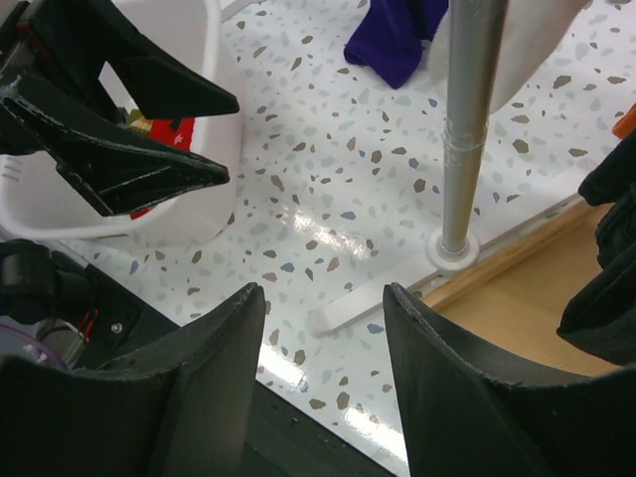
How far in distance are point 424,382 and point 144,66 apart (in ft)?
0.904

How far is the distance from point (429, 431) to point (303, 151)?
1.630 ft

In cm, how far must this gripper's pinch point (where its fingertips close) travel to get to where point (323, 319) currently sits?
30.5

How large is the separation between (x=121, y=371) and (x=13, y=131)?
24.2 centimetres

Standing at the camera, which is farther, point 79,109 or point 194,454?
point 79,109

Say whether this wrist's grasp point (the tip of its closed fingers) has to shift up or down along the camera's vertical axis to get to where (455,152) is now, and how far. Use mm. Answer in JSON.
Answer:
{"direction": "up", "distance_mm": 72}

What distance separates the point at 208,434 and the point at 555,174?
49.2cm

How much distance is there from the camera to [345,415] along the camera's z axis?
437 millimetres

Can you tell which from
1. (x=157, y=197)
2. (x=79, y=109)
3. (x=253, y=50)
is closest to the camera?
(x=79, y=109)

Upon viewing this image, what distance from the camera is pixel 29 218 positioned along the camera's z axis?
1.573ft

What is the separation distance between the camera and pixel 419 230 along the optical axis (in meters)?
0.477

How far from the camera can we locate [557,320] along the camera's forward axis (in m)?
0.407

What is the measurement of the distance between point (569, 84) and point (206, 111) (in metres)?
0.447

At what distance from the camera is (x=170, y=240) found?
1.677 ft

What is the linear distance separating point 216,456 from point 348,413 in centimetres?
38.3

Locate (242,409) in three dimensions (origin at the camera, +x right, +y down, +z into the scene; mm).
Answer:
(-24, 48, 114)

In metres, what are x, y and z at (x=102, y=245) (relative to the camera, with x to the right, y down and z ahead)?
(-0.340, 0.002, 0.591)

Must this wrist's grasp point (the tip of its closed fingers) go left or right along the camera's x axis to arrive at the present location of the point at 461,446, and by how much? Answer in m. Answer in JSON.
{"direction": "right", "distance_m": 0.025}

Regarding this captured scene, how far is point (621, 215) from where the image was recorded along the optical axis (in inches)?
8.25

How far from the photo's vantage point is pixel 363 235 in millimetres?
493

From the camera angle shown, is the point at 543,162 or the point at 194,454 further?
the point at 543,162

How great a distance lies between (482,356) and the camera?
7.8 centimetres

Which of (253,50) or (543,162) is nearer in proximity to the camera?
(543,162)

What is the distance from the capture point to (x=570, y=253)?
16.50 inches

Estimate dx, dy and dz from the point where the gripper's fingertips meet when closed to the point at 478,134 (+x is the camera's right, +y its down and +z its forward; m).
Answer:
(0.085, -0.078, 0.064)

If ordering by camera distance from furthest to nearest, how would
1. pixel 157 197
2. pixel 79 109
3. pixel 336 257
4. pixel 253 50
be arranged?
pixel 253 50, pixel 336 257, pixel 157 197, pixel 79 109

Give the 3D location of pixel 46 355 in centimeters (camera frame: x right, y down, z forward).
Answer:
(-40.0, 15.8, 55.2)
